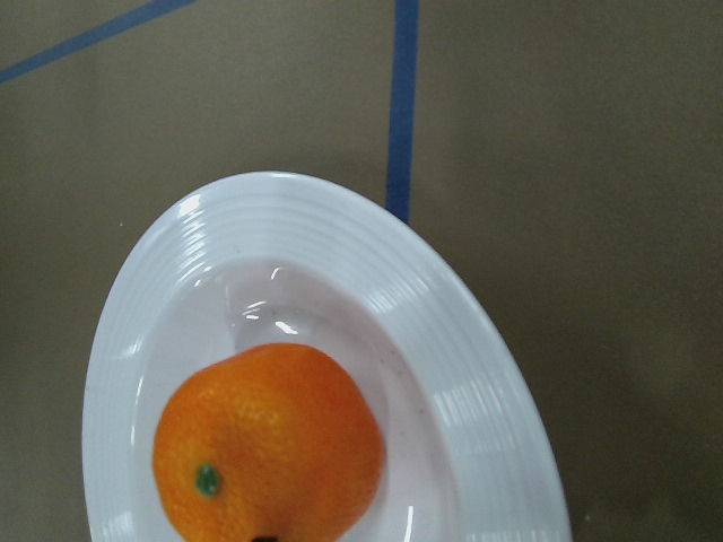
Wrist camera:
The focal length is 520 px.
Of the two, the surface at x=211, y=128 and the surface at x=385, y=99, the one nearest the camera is the surface at x=385, y=99.
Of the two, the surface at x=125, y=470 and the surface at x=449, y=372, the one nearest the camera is the surface at x=449, y=372.
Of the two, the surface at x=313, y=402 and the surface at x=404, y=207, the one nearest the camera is the surface at x=313, y=402.
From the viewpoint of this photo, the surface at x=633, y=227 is 144 millimeters away.
